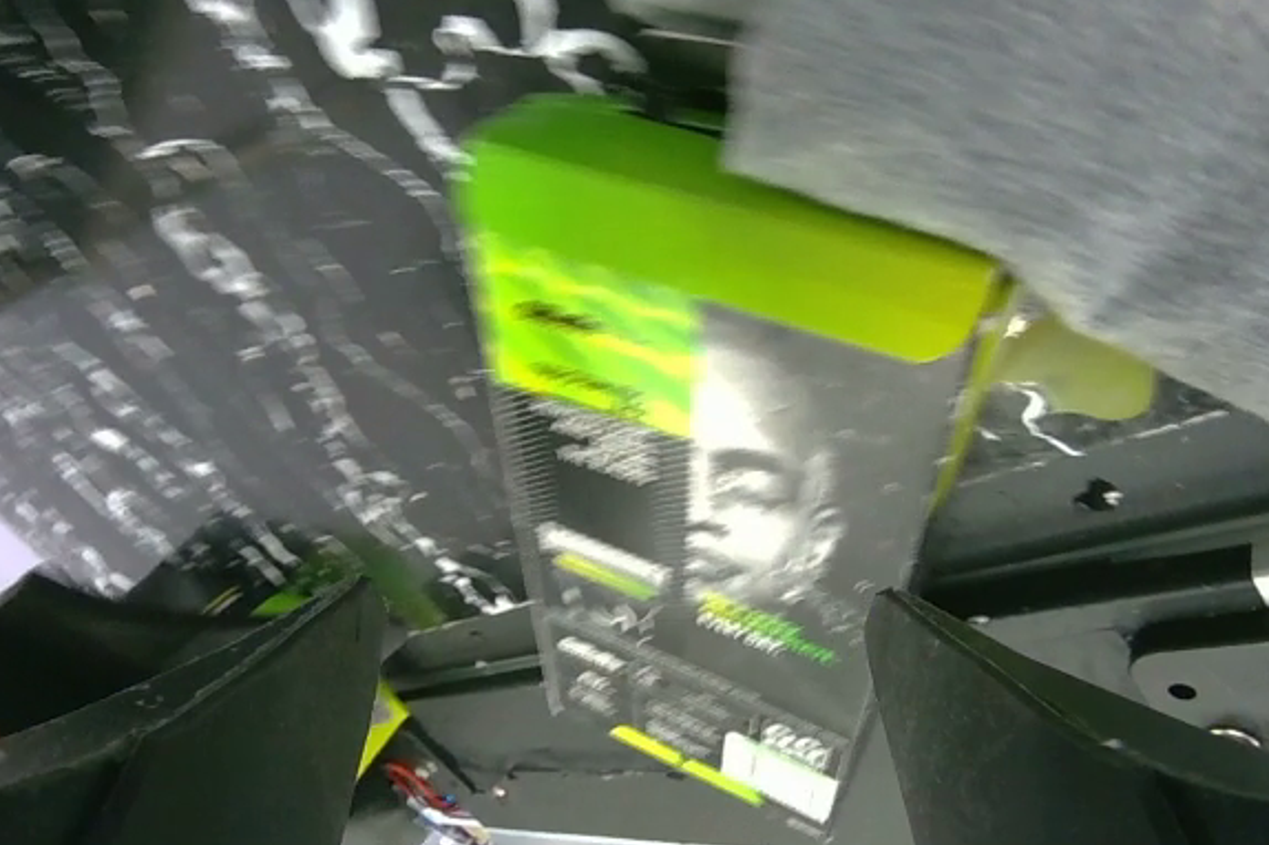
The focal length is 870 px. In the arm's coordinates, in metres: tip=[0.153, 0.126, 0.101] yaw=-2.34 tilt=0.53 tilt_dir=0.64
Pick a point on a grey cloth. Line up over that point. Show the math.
Grey cloth: at (1108, 122)
Going straight down, the gripper lands at: (722, 464)
Gap right in the image ≈ 0.046 m
Gap up in the image ≈ 0.072 m
Image right, in the arm's axes = (cos(yaw), sin(yaw)) = (cos(-2.34), sin(-2.34)) = (-0.696, -0.718)
Image up, in the arm's axes = (-sin(yaw), cos(yaw)) = (0.718, -0.696)
Move = gap right × image right + gap up × image up = 0.046 × (-0.696, -0.718) + 0.072 × (0.718, -0.696) = (0.020, -0.083) m
Goal = tip + move = (0.153, 0.126) + (0.020, -0.083) = (0.173, 0.043) m
Length of the move = √(0.020² + (-0.083)²) = 0.085 m
Already lined up (within 0.02 m)? 0.085 ≥ 0.02, so no
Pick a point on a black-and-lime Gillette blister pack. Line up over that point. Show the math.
Black-and-lime Gillette blister pack: at (735, 366)
Going straight down, the gripper lands at: (722, 464)
Gap right in the image ≈ 0.001 m
Gap up in the image ≈ 0.025 m
Image right, in the arm's axes = (cos(yaw), sin(yaw)) = (cos(-2.34), sin(-2.34)) = (-0.696, -0.718)
Image up, in the arm's axes = (-sin(yaw), cos(yaw)) = (0.718, -0.696)
Move = gap right × image right + gap up × image up = 0.001 × (-0.696, -0.718) + 0.025 × (0.718, -0.696) = (0.017, -0.018) m
Goal = tip + move = (0.153, 0.126) + (0.017, -0.018) = (0.170, 0.108) m
Length of the move = √(0.017² + (-0.018)²) = 0.025 m
Already lined up (within 0.02 m)? 0.025 ≥ 0.02, so no
